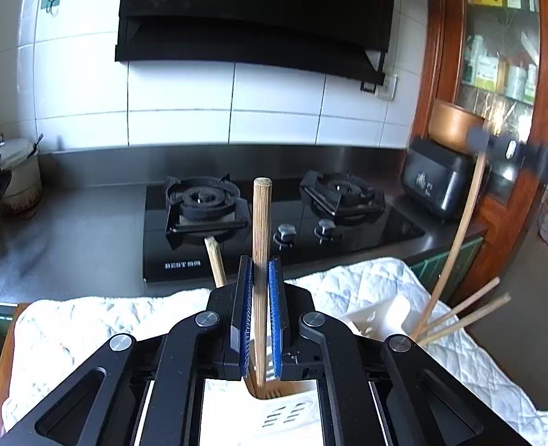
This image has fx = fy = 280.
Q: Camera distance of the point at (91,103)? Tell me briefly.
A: The depth is 0.647 m.
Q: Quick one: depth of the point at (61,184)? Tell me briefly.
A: It's 0.693 m away.
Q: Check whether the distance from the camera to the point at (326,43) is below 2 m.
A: yep
